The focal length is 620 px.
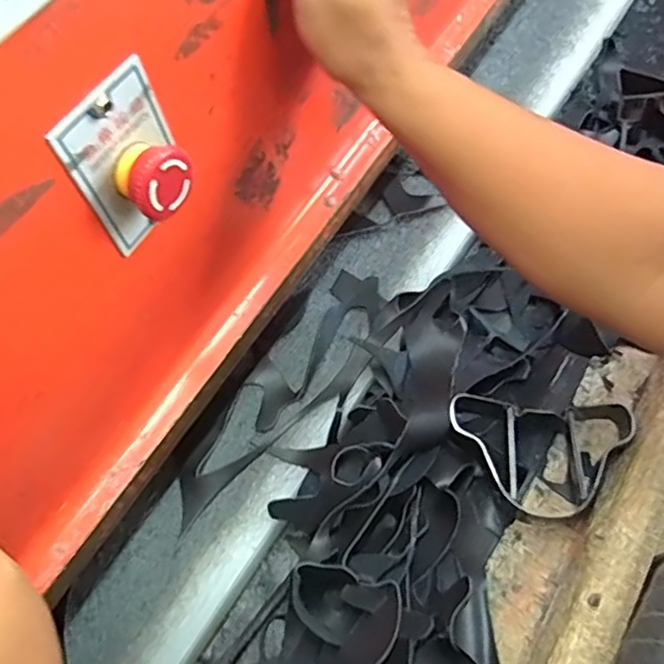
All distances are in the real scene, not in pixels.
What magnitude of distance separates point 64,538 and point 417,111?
346 mm

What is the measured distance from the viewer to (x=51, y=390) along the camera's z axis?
366 mm

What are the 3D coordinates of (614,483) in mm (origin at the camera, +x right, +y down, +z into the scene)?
(207, 111, 454)

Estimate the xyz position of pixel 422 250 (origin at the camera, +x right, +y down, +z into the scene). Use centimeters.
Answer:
(8.2, -7.4, 56.3)

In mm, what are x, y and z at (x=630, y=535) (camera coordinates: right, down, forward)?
(200, 136, 416)

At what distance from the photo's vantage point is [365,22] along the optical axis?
341 mm

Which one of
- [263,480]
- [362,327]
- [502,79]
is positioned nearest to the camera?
[263,480]

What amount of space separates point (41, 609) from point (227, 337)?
254mm

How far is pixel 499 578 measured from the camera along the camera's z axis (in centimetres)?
44.4

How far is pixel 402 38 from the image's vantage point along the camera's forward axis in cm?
35.4

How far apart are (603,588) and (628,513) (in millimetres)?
54

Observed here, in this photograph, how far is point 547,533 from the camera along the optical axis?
0.455 meters

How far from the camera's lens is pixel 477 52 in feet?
2.214

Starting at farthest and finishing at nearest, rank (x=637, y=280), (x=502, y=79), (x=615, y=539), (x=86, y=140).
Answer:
(x=502, y=79) → (x=615, y=539) → (x=637, y=280) → (x=86, y=140)

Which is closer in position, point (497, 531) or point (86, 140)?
point (86, 140)

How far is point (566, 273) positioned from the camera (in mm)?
365

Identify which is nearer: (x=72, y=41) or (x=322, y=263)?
(x=72, y=41)

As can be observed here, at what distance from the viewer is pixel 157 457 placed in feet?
1.410

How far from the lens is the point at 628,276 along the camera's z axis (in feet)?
1.123

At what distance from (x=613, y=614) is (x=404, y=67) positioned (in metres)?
0.359

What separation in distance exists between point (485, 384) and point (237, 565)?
0.238 meters

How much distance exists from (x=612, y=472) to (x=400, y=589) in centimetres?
18.0
